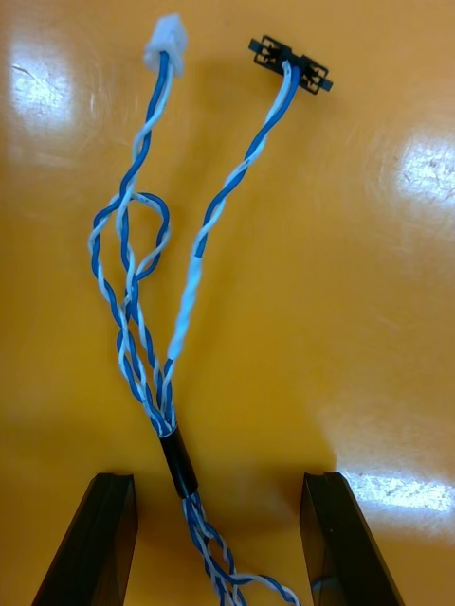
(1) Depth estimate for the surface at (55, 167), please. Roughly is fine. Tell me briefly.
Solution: The surface at (55, 167) appears at a camera distance of 8 cm.
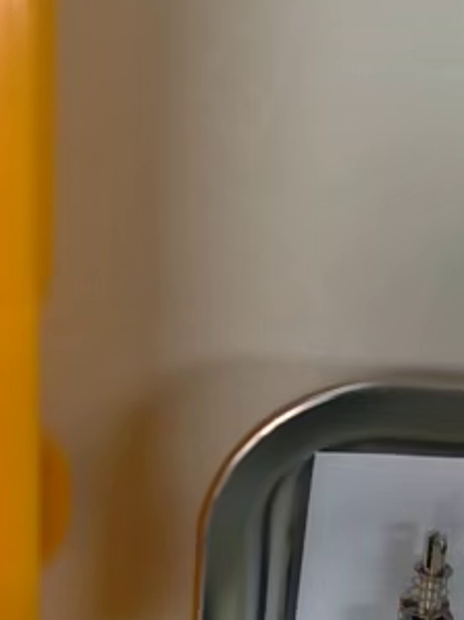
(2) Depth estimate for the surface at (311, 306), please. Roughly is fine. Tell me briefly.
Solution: The surface at (311, 306) appears at a camera distance of 19 cm.
